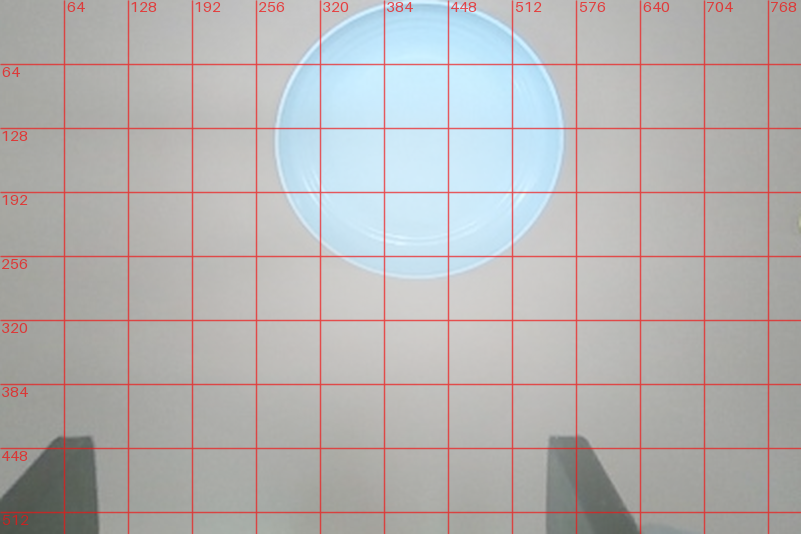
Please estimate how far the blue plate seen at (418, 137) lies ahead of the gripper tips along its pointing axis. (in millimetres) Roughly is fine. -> 382 mm
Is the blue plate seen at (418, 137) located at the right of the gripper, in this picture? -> yes
